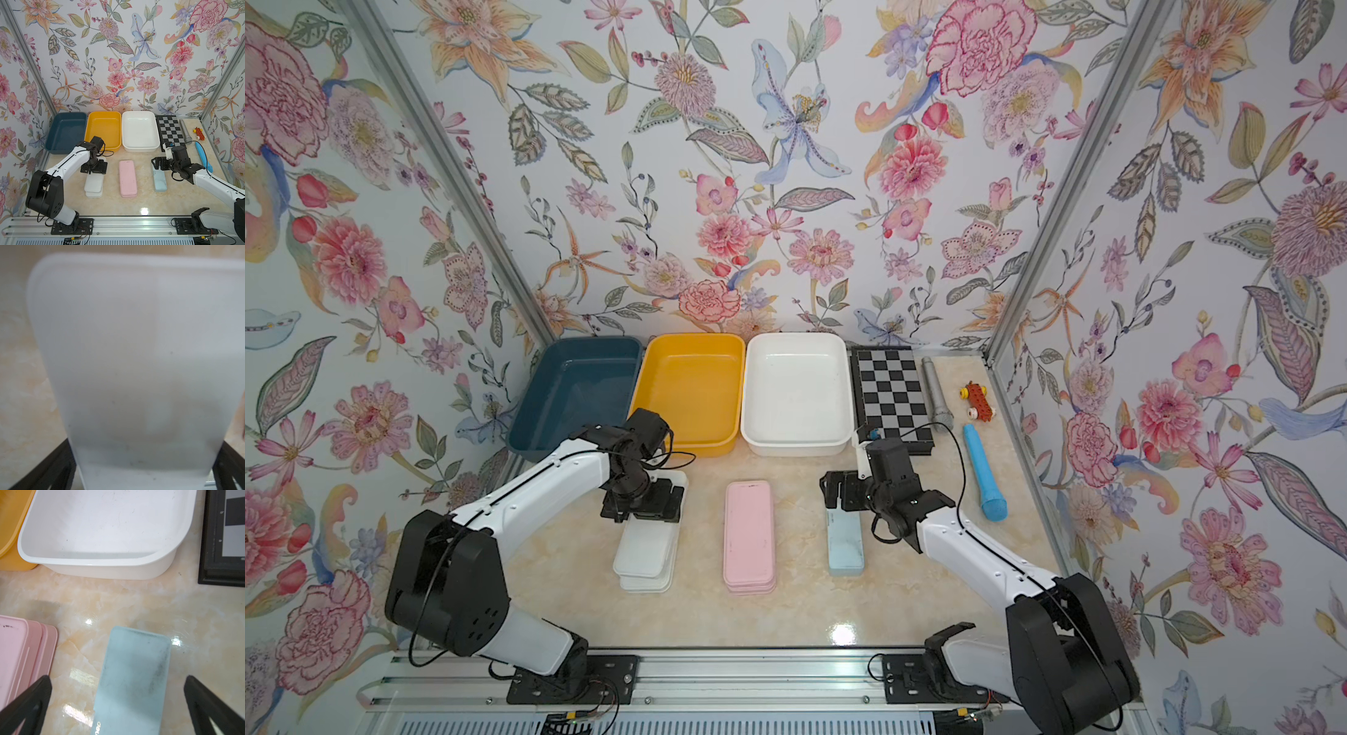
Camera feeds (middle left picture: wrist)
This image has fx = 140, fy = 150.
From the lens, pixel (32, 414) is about 19.9 cm away.
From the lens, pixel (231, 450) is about 6.9 cm away.
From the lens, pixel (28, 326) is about 15.1 cm away.
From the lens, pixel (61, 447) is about 8.5 cm away.
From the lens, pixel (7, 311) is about 14.8 cm away.
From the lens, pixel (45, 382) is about 17.7 cm away.
